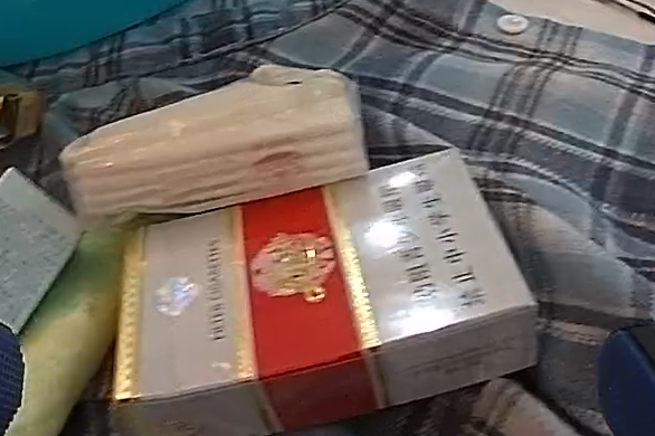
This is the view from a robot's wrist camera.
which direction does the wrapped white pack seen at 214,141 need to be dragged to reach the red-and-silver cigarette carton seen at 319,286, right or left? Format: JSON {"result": "right"}
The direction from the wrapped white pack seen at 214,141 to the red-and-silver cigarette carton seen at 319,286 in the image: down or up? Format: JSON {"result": "down"}
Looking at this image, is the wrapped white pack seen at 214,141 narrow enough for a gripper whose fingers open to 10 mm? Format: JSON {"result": false}
